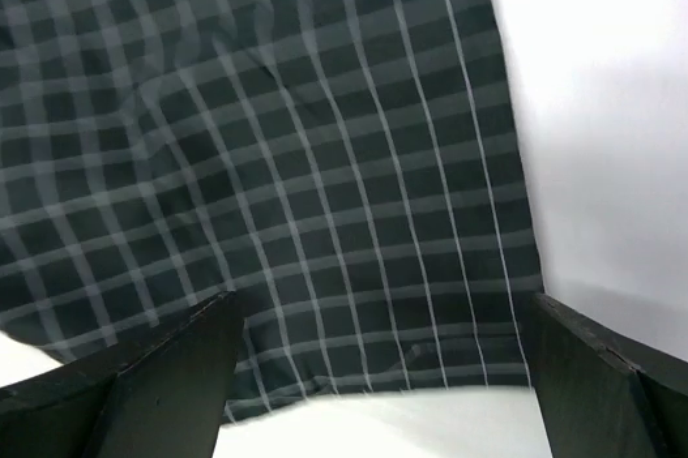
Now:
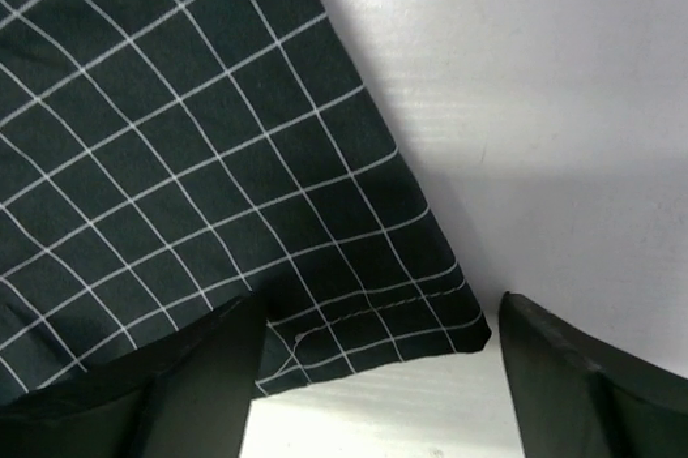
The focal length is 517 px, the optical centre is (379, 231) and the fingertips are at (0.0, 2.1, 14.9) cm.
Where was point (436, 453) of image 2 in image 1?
out of view
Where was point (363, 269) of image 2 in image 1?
[479, 306]
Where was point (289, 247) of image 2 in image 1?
[429, 278]
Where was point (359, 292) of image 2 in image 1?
[470, 324]
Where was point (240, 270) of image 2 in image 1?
[387, 286]
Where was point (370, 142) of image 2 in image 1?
[517, 216]
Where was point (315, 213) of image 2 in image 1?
[459, 258]
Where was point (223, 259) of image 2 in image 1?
[376, 274]
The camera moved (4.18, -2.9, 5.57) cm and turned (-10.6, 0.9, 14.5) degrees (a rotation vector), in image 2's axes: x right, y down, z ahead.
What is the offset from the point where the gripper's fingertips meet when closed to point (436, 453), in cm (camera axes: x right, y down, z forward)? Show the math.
Match in image 1: out of view, so can't triangulate
Depth by eye ≈ 17.5 cm
Right of the camera = (x - centre x) × depth / focal length = (436 - 379) × 17.5 / 517 = 1.9 cm
Down from the camera = (y - centre y) × depth / focal length = (453 - 231) × 17.5 / 517 = 7.5 cm
From the fingertips = (right, down, depth) - fingertips = (1.9, 7.5, 17.5) - (0.0, 2.1, 14.9) = (1.9, 5.4, 2.6) cm
If I closed now, would that point be between the fingertips? no
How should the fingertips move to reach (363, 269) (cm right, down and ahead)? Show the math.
Match in image 1: (479, 306)
Lens distortion: small
With the camera's turn undone = (479, 306) rotated by (10.6, -0.9, -14.5) degrees = (474, 185)
Disparity in x = 474 - 363 = 111 px
Pixels from centre = 474 - 379 = 95 px
Depth = (focal length × move right - pixels from centre × move ahead) / disparity = (517 × 4.18 - 95 × 5.57) / 111 = (2161.06 - 529.15) / 111 = 1631.91 / 111 = 14.7 cm
Right of the camera = (x - centre x) × depth / focal length = (363 - 379) × 14.7 / 517 = -0.5 cm
Down from the camera = (y - centre y) × depth / focal length = (269 - 231) × 14.7 / 517 = 1.1 cm
From the fingertips = (right, down, depth) - fingertips = (-0.5, 1.1, 14.7) - (0.0, 2.1, 14.9) = (-0.5, -1.0, -0.2) cm
If I closed now, would that point be between the fingertips? maybe
